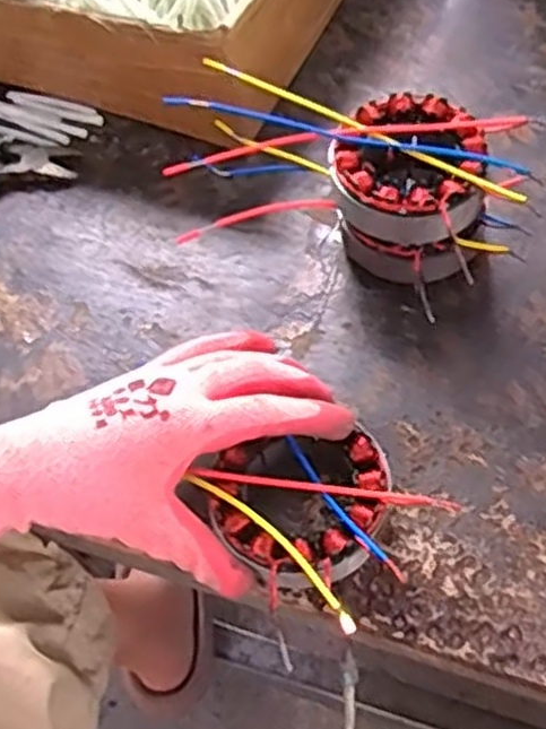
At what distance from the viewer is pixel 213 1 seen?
22.08 inches

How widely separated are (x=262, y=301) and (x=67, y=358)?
11.8cm

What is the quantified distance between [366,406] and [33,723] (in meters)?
0.239

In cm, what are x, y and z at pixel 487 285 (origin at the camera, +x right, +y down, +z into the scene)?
(12.9, -4.7, 48.0)

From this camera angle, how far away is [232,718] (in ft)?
2.944

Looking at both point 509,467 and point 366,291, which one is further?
point 366,291

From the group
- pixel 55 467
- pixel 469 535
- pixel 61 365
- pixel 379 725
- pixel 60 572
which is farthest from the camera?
pixel 379 725

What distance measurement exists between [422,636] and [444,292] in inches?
8.02

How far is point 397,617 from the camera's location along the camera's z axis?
0.387m

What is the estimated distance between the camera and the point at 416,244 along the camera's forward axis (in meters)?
0.445

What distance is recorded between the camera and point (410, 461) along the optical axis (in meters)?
0.428

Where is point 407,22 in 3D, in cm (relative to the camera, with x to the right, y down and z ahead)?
(10.2, -25.3, 61.3)

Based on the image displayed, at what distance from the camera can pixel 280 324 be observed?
18.97 inches

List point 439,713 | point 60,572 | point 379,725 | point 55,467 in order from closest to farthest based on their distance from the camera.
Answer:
point 55,467
point 60,572
point 439,713
point 379,725

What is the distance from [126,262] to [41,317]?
0.060m

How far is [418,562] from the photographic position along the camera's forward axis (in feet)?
1.309

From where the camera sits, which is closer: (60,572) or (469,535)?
(469,535)

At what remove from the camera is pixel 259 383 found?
0.390 meters

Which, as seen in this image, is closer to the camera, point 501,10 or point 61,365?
point 61,365

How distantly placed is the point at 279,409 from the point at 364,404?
0.276ft

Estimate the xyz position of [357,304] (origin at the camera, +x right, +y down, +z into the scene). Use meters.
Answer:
(0.052, -0.035, 0.486)

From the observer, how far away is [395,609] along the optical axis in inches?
15.32

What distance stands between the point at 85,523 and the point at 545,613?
0.719 feet
